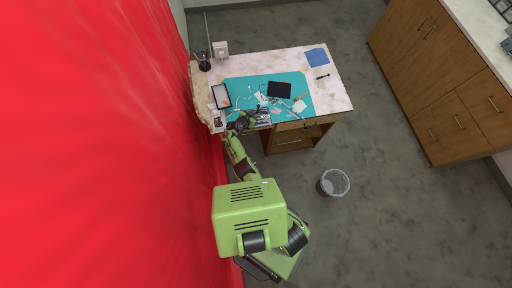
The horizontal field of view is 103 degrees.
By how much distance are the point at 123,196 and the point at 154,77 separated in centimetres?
55.8

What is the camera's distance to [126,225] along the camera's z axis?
0.49 metres

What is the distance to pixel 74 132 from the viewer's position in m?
0.41

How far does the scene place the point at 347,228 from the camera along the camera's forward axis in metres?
1.75

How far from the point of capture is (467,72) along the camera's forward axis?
151.2 cm

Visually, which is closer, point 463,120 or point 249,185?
point 249,185

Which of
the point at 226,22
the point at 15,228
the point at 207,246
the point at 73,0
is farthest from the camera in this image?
the point at 226,22

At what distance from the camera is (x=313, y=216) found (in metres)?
1.78

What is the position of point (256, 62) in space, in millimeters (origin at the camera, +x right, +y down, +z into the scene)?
(3, -553, 1403)

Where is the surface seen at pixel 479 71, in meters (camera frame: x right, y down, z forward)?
(1.558, -0.505, 1.442)

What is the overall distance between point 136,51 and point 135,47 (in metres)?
0.01

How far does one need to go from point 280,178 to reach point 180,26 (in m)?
1.78

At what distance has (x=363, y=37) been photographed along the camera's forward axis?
2571 mm

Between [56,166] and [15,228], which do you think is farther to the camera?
[56,166]

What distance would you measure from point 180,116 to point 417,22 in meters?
2.15

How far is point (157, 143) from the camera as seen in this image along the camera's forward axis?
789 mm

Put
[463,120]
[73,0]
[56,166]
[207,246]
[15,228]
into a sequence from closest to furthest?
[15,228] → [56,166] → [73,0] → [207,246] → [463,120]

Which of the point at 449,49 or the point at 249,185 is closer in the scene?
the point at 249,185

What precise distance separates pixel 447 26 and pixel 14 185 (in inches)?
95.25

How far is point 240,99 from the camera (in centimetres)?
128.9

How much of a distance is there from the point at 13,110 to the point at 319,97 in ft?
4.24

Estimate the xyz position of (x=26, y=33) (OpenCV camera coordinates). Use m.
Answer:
(-0.365, -0.176, 0.329)

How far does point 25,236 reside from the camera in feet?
0.90
